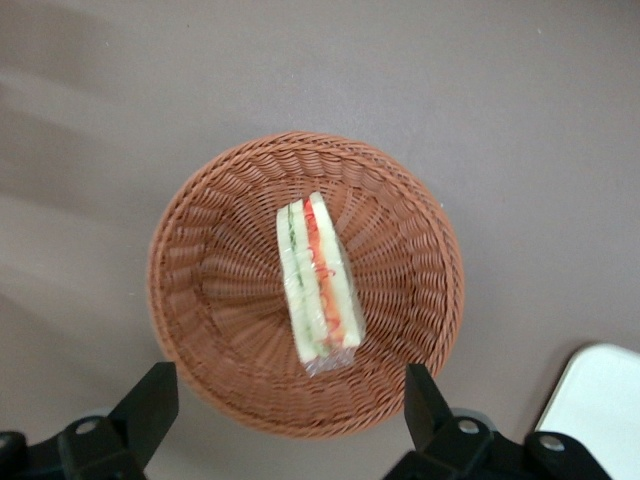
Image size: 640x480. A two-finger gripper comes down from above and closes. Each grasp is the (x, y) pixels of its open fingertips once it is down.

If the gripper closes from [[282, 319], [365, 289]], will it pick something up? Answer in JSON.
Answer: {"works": true}

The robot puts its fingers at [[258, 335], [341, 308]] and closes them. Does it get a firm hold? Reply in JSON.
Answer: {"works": false, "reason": "finger_hits_object"}

